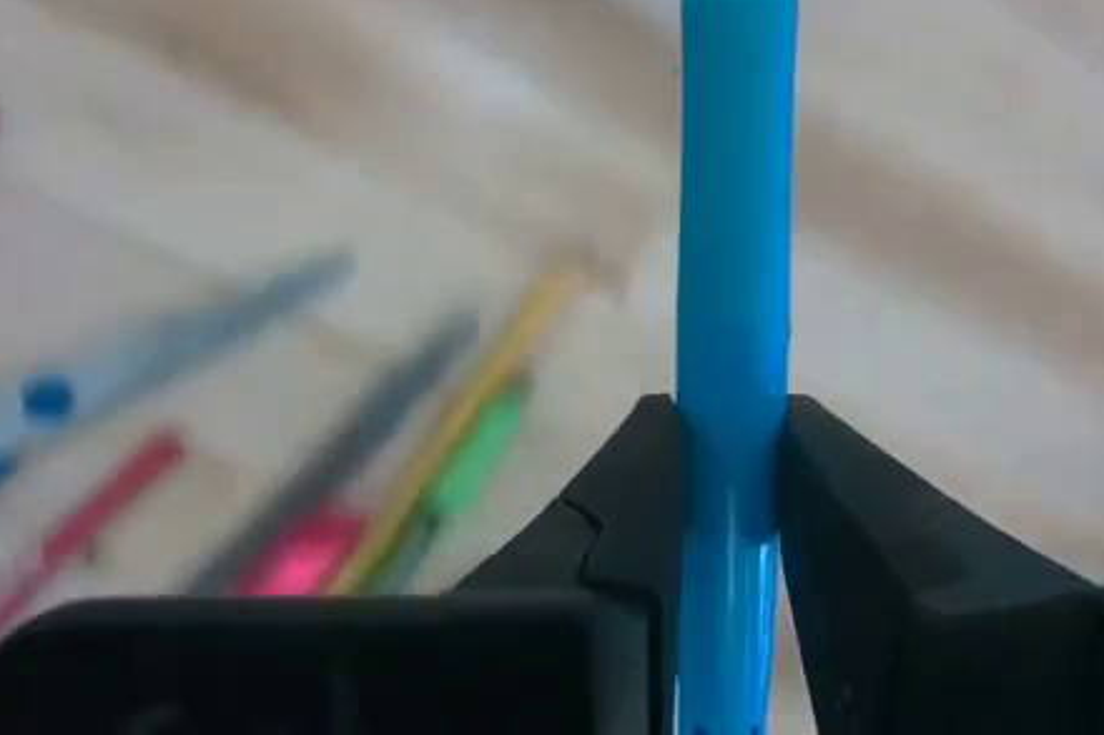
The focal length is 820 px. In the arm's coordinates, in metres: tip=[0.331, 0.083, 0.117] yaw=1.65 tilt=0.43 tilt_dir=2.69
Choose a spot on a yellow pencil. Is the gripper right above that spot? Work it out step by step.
Yellow pencil: at (558, 284)
Going straight down, the gripper lands at: (572, 356)
Offset right in the picture ~ -0.004 m
Offset up in the picture ~ 0.021 m
Picture right, in the arm's axes = (cos(yaw), sin(yaw)) = (cos(1.65), sin(1.65)) = (-0.079, 0.997)
Picture up, in the arm's axes = (-sin(yaw), cos(yaw)) = (-0.997, -0.079)
Move = offset right * picture right + offset up * picture up = -0.004 * (-0.079, 0.997) + 0.021 * (-0.997, -0.079) = (-0.021, -0.006) m
Target = tip + move = (0.331, 0.083) + (-0.021, -0.006) = (0.310, 0.077) m
Distance to move = sqrt((-0.021)**2 + (-0.006)**2) = 0.022 m
Lined up (within 0.02 m)? 0.022 >= 0.02, so no
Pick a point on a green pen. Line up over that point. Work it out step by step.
Green pen: at (457, 485)
Going straight down, the gripper lands at: (572, 356)
Offset right in the picture ~ -0.033 m
Offset up in the picture ~ -0.035 m
Picture right, in the arm's axes = (cos(yaw), sin(yaw)) = (cos(1.65), sin(1.65)) = (-0.079, 0.997)
Picture up, in the arm's axes = (-sin(yaw), cos(yaw)) = (-0.997, -0.079)
Move = offset right * picture right + offset up * picture up = -0.033 * (-0.079, 0.997) + (-0.035) * (-0.997, -0.079) = (0.038, -0.030) m
Target = tip + move = (0.331, 0.083) + (0.038, -0.030) = (0.369, 0.053) m
Distance to move = sqrt(0.038**2 + (-0.030)**2) = 0.048 m
Already lined up (within 0.02 m)? 0.048 >= 0.02, so no
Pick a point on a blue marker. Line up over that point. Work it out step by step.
Blue marker: at (736, 6)
Going straight down, the gripper lands at: (572, 356)
Offset right in the picture ~ -0.005 m, ignoring height (the point only appears right of the landing spot because of the viewpoint)
Offset up in the picture ~ 0.050 m
Picture right, in the arm's axes = (cos(yaw), sin(yaw)) = (cos(1.65), sin(1.65)) = (-0.079, 0.997)
Picture up, in the arm's axes = (-sin(yaw), cos(yaw)) = (-0.997, -0.079)
Move = offset right * picture right + offset up * picture up = -0.005 * (-0.079, 0.997) + 0.050 * (-0.997, -0.079) = (-0.049, -0.009) m
Target = tip + move = (0.331, 0.083) + (-0.049, -0.009) = (0.282, 0.074) m
Distance to move = sqrt((-0.049)**2 + (-0.009)**2) = 0.050 m
Already lined up (within 0.02 m)? 0.050 >= 0.02, so no
